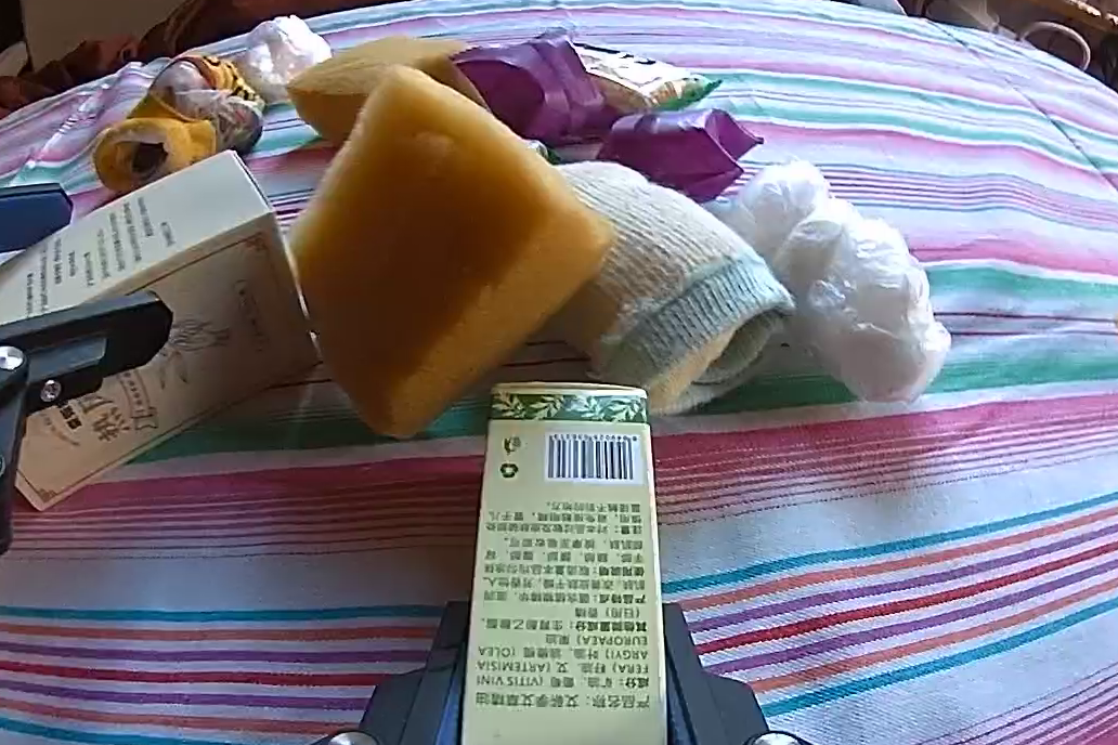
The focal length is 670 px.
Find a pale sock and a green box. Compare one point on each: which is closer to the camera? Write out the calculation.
Pale sock: pixel (671, 318), depth: about 14.1 cm
Green box: pixel (562, 575), depth: about 10.4 cm
Comparison: 10.4 < 14.1
Closer: green box
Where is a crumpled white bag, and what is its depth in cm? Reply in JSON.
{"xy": [845, 283], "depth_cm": 15.6}
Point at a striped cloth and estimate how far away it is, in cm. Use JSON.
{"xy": [993, 514], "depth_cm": 14.9}
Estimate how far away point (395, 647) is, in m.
0.131
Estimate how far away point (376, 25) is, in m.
0.370
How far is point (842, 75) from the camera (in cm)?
32.8
